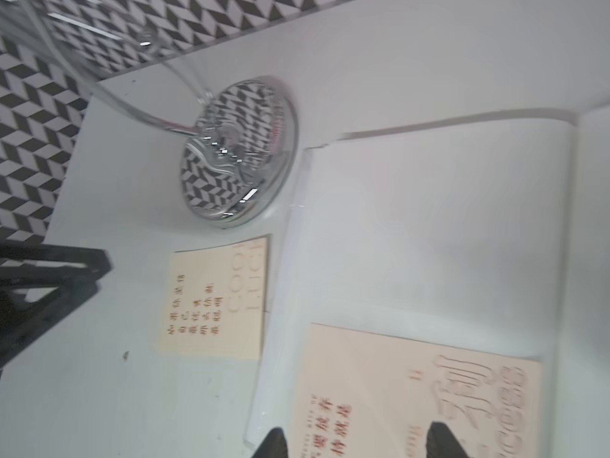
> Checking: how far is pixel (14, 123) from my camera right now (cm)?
56.7 centimetres.
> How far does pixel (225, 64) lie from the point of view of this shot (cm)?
42.3 centimetres.
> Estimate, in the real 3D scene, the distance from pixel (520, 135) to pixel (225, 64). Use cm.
35.0 centimetres.
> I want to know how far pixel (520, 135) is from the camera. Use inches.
8.2 inches.
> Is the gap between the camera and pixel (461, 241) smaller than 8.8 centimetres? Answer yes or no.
No.
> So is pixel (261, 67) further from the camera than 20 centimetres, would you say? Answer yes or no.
Yes.
